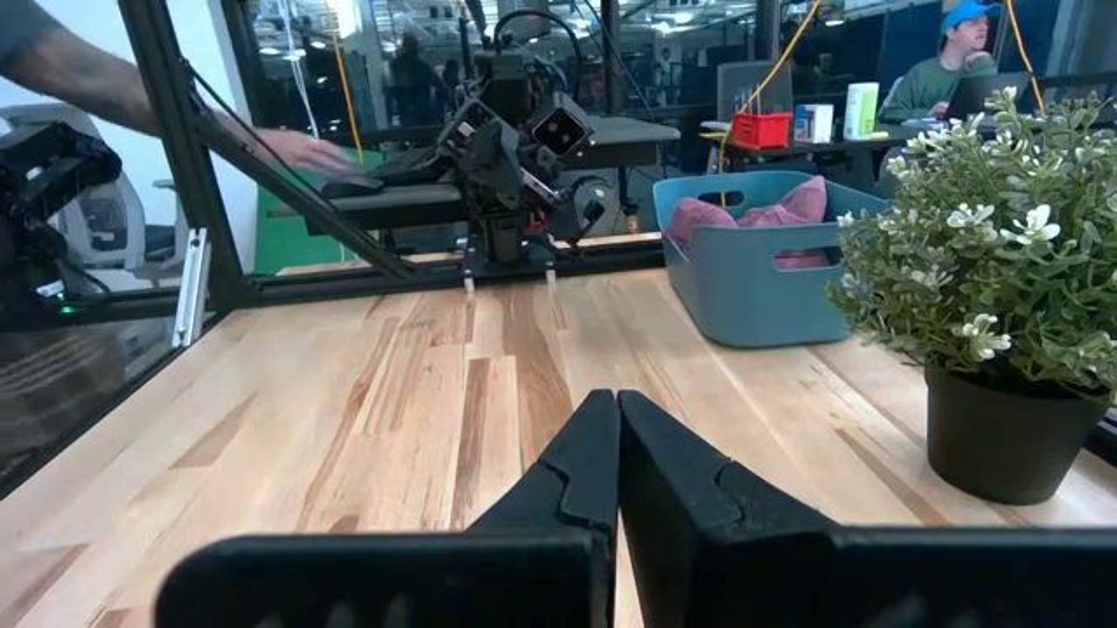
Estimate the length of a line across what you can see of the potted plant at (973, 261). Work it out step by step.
True span ≈ 21.0 cm
Edges: (973, 121), (973, 492)
Span in pixels = 492 - 121 = 371 px
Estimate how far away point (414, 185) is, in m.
1.119
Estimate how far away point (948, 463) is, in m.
0.338
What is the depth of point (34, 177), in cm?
74.8
